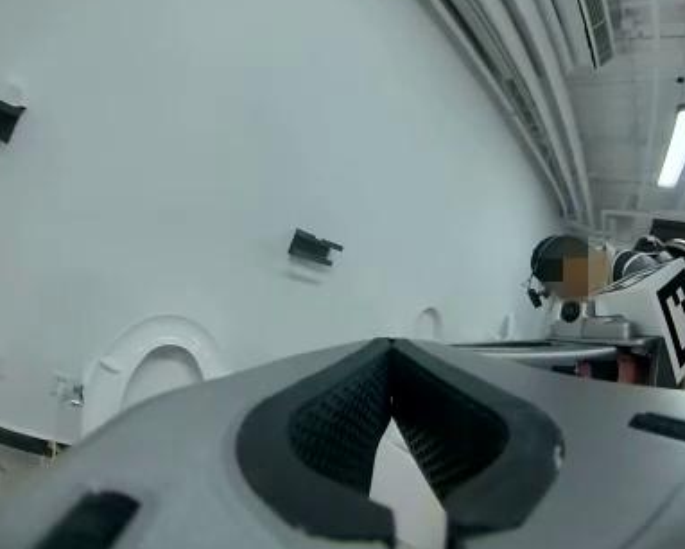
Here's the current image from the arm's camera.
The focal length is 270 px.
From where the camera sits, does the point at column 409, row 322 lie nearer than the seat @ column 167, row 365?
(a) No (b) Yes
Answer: a
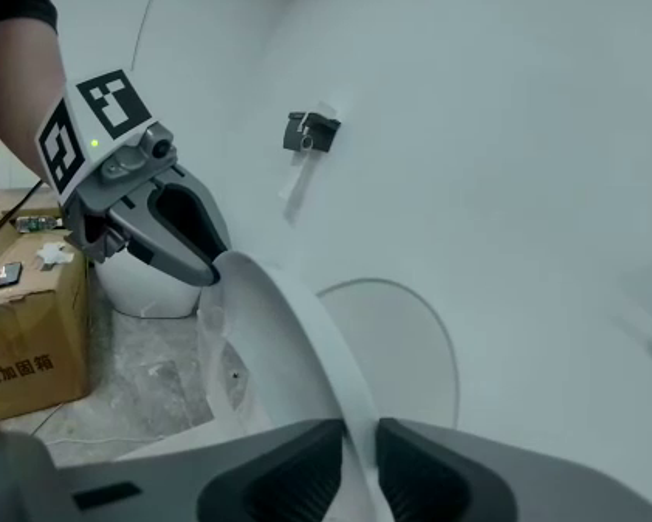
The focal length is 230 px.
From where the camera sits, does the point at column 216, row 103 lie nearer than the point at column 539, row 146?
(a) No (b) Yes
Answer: a
